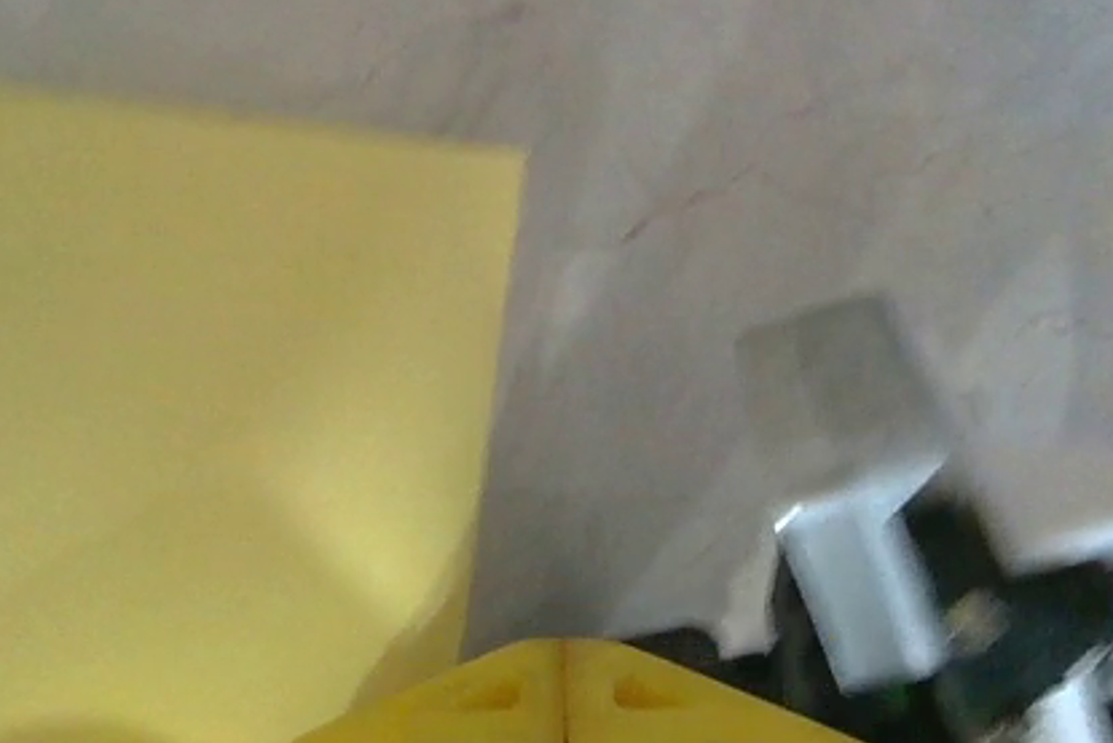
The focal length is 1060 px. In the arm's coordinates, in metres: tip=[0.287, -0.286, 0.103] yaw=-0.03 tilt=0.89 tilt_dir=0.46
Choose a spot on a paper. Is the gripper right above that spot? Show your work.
Paper: pixel (143, 460)
Going straight down, the gripper lands at: (123, 521)
Offset right in the picture: about 0.004 m
Offset up in the picture: about 0.008 m
Picture right, in the arm's axes = (cos(yaw), sin(yaw)) = (cos(-0.03), sin(-0.03)) = (1.000, -0.030)
Picture up, in the arm's axes = (-sin(yaw), cos(yaw)) = (0.030, 1.000)
Move = offset right * picture right + offset up * picture up = 0.004 * (1.000, -0.030) + 0.008 * (0.030, 1.000) = (0.004, 0.008) m
New position = tip + move = (0.287, -0.286) + (0.004, 0.008) = (0.291, -0.278) m
Length of the move = sqrt(0.004^2 + 0.008^2) = 0.009 m
Lined up (within 0.02 m)? 0.009 < 0.02, so yes
